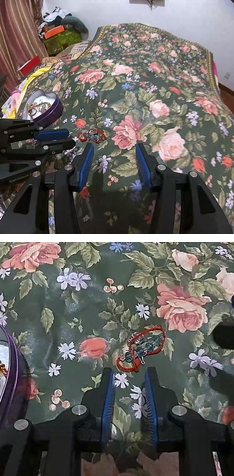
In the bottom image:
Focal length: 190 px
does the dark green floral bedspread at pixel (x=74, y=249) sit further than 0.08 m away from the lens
Yep
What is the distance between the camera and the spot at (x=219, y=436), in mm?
67
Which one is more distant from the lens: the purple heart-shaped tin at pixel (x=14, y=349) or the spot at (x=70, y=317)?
spot at (x=70, y=317)
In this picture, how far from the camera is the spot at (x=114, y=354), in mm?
153
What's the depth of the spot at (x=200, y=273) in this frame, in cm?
18.5
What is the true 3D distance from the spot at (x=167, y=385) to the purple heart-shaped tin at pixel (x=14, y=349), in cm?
11.5
